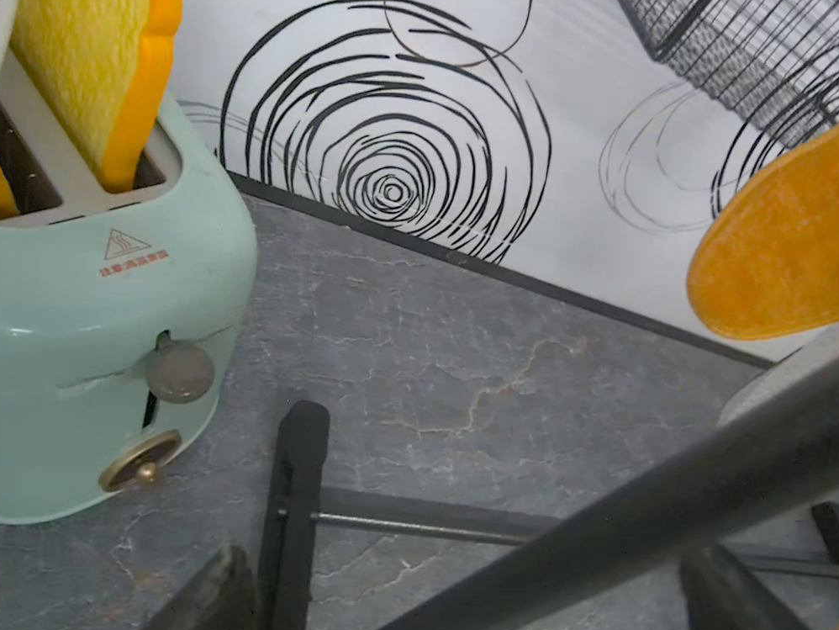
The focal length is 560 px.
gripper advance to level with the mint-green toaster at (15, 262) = 11.2 cm
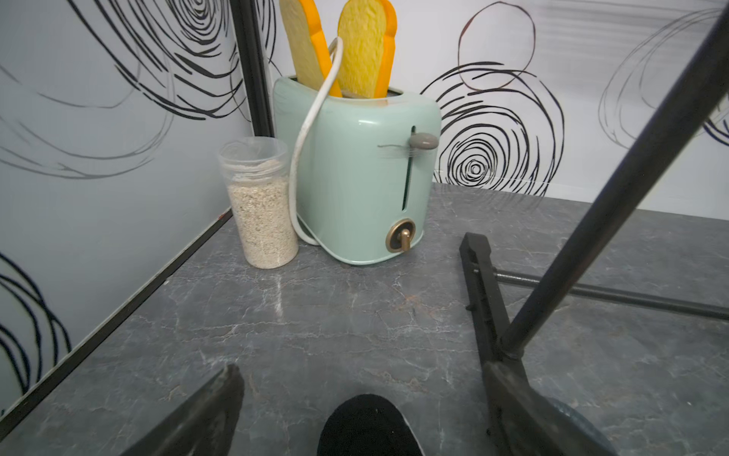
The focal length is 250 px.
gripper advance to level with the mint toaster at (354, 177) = 15.9 cm
